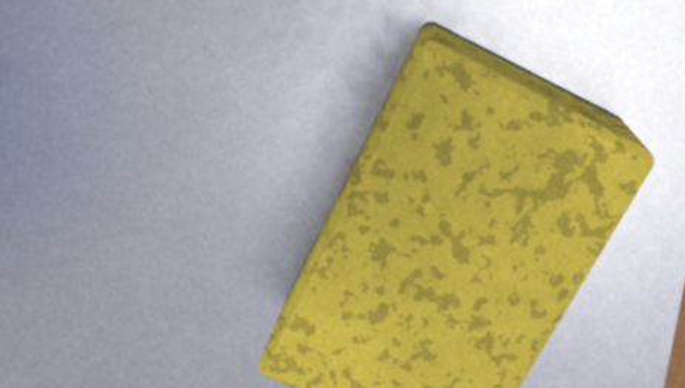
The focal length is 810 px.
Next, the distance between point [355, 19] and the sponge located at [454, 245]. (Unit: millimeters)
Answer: ~66 millimeters
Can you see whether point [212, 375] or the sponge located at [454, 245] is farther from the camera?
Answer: I'd go with point [212, 375].
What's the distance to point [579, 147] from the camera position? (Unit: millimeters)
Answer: Estimated at 177 millimeters.
